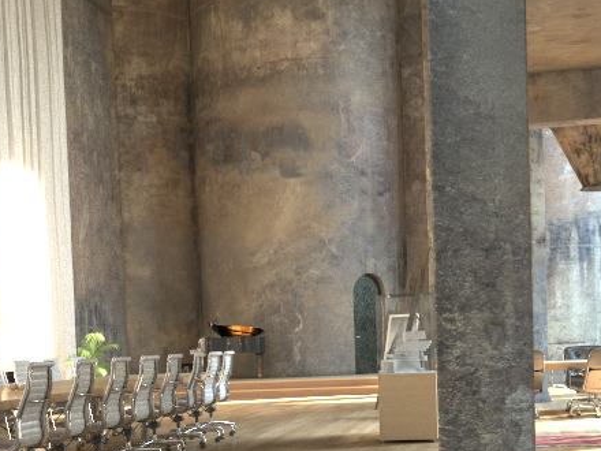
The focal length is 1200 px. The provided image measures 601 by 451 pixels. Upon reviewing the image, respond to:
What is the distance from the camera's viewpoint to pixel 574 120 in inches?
526

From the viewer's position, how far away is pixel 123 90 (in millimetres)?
28618

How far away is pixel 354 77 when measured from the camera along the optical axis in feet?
91.9

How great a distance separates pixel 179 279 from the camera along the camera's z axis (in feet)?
94.8

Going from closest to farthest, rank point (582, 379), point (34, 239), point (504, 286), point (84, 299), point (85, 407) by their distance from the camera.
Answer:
point (504, 286)
point (85, 407)
point (582, 379)
point (34, 239)
point (84, 299)

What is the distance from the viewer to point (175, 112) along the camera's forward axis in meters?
29.4

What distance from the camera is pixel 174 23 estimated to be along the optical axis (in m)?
29.6

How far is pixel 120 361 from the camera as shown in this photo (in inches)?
395

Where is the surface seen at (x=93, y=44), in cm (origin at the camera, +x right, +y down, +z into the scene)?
(-457, -392, 2717)

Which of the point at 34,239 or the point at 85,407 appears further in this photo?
the point at 34,239

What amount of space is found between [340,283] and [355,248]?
0.88m

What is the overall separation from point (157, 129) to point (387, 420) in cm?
1756

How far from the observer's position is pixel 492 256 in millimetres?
5738

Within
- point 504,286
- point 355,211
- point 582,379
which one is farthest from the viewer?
point 355,211

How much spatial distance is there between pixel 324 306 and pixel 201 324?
12.1 feet

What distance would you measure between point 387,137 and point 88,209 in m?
7.18

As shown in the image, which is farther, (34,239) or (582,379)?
(34,239)

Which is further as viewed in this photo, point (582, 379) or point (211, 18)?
point (211, 18)

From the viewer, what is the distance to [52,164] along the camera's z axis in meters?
23.5

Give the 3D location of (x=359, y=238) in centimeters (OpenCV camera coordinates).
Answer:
(133, 32, 2765)

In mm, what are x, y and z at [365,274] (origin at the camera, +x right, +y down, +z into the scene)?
(1479, 1129, 27891)

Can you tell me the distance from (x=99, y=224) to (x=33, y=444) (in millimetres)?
18416

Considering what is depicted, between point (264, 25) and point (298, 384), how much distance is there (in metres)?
8.29
